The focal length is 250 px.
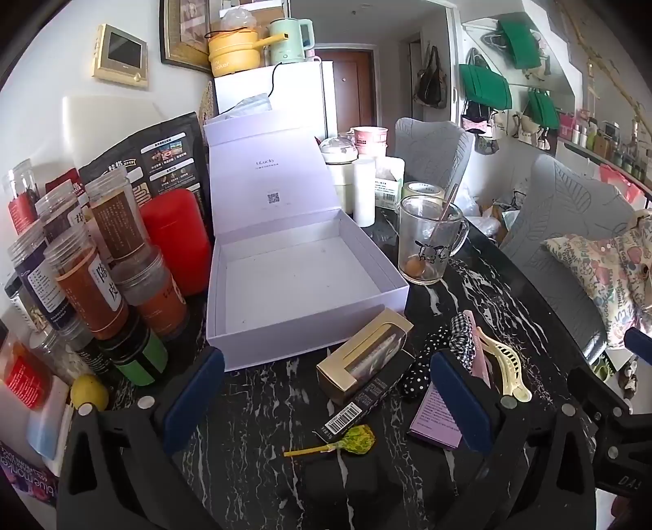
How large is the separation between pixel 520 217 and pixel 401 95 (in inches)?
115.10

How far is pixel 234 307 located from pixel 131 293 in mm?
145

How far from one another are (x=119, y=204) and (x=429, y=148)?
846 mm

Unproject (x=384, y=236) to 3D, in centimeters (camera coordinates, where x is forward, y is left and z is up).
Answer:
(45.7, -11.3, 7.5)

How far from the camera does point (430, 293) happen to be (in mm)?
329

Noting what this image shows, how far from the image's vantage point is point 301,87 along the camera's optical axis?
0.819 m

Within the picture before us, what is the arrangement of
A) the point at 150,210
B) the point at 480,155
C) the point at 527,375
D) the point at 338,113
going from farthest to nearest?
the point at 338,113 → the point at 480,155 → the point at 150,210 → the point at 527,375

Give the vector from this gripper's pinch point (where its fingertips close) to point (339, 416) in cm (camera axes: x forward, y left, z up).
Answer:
(5.6, -1.2, -8.3)

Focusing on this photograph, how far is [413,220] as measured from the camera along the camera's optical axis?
28.5cm

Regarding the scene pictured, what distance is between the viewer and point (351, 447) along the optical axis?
16.9 cm

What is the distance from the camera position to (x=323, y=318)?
24.7cm

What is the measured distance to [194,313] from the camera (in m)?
0.328

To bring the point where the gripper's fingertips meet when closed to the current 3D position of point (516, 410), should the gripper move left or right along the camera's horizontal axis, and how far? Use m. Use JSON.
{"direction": "right", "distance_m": 0.061}

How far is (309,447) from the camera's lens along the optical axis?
0.187 metres

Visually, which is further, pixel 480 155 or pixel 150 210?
pixel 480 155

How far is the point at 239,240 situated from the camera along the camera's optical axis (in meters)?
0.401

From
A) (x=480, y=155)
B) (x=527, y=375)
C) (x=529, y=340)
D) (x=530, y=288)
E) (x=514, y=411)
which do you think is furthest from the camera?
(x=480, y=155)

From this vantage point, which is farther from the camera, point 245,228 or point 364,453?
point 245,228

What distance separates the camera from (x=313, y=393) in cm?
23.1

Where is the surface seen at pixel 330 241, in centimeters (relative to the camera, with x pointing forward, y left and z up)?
(44.1, -1.0, 6.1)

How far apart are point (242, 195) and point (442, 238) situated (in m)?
0.329

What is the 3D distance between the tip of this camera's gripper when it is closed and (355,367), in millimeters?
92

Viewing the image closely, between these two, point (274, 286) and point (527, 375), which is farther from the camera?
point (274, 286)

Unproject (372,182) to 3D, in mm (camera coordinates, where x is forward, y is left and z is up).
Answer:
(439, -89, 175)

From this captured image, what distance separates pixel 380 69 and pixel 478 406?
157.57 inches

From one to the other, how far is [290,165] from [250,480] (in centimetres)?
47.5

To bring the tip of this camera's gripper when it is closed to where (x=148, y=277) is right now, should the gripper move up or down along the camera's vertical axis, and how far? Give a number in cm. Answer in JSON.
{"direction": "up", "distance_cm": 3.4}
